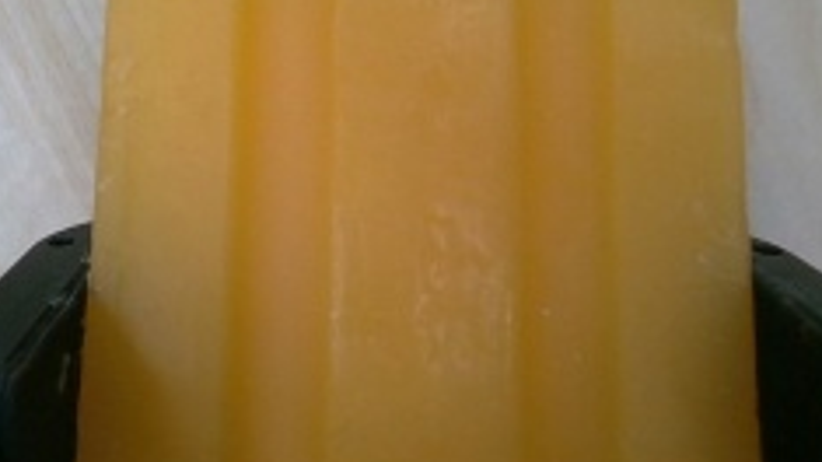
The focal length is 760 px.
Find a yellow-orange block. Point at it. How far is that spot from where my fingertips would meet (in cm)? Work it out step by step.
Where the fingertips would meet: pixel (384, 250), depth ≈ 11.2 cm
Yellow-orange block: pixel (414, 260), depth ≈ 7.6 cm
Forward = object depth - fingertip depth = 7.6 - 11.2 = -3.6 cm
Right of the fingertips ≈ 0.0 cm
Down from the fingertips ≈ -0.1 cm
Distance = √(forward² + right² + down²) = √((-3.6)² + 0.0² + (-0.1)²) = 3.6 cm
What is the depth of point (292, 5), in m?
0.08
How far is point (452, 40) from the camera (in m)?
0.08
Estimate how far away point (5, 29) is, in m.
0.14
